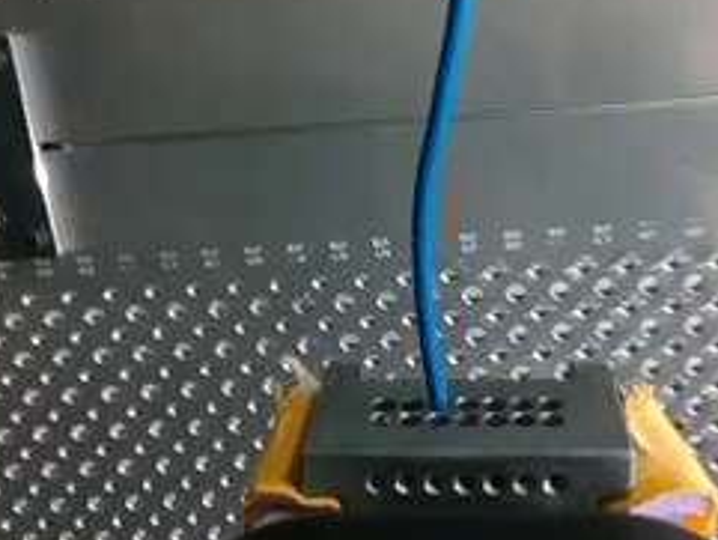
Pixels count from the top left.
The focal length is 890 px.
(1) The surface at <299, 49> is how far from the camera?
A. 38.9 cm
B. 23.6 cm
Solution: A. 38.9 cm
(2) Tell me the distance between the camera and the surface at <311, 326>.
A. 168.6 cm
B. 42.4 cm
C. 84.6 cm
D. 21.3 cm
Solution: B. 42.4 cm
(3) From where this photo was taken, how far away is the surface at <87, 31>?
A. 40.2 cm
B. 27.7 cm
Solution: A. 40.2 cm
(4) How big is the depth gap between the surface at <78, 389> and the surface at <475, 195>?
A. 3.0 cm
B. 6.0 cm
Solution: B. 6.0 cm
